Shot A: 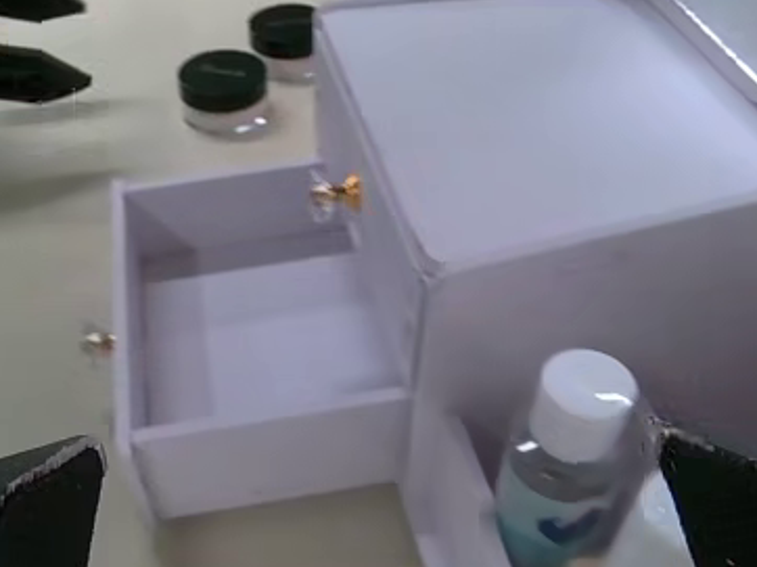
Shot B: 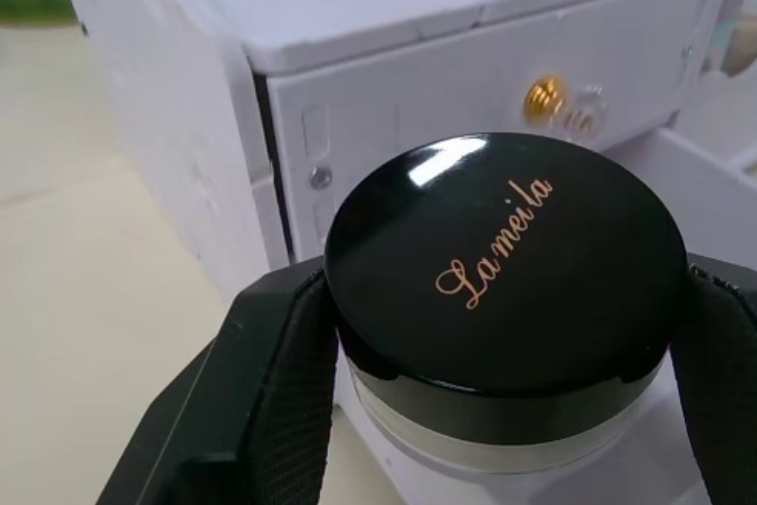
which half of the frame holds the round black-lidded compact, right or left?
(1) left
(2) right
2
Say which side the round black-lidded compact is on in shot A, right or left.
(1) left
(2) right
1
